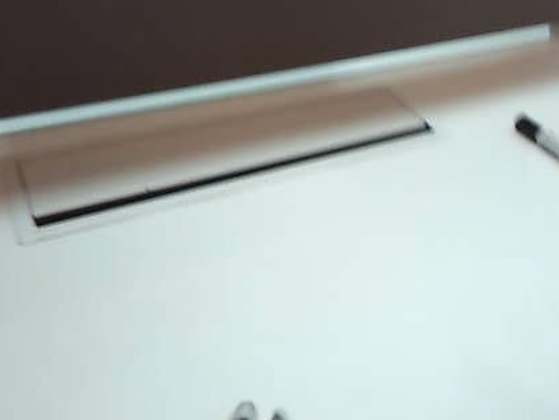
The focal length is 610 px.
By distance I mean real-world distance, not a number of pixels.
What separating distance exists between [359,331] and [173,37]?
32.1 centimetres

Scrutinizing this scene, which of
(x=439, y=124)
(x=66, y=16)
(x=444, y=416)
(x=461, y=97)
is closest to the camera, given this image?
(x=444, y=416)

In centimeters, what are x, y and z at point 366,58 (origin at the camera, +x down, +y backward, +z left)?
(-18.0, -72.0, -10.4)

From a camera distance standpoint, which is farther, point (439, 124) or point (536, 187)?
point (439, 124)

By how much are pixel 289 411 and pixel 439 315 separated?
0.126 meters

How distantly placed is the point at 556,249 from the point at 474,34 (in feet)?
1.161

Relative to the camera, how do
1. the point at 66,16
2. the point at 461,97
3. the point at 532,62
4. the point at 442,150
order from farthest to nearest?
the point at 532,62, the point at 461,97, the point at 442,150, the point at 66,16

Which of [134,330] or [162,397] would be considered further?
[134,330]

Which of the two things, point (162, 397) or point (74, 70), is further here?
point (74, 70)

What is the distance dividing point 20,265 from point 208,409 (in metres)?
0.178

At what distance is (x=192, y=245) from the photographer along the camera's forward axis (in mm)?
458

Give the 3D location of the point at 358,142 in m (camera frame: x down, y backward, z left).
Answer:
(-0.065, -0.580, -0.075)

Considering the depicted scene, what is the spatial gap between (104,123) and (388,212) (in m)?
0.281

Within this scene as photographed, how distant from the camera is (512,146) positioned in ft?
1.923

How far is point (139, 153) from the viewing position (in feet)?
1.803

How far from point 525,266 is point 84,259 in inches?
12.66

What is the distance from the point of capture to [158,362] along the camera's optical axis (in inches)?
14.76

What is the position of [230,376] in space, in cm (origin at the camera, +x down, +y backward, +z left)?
(9.8, -36.9, 2.9)

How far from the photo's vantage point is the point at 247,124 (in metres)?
0.596

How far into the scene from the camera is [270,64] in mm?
626

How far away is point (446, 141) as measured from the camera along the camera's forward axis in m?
0.590

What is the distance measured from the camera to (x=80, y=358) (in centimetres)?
37.6

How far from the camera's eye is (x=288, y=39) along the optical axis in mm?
614
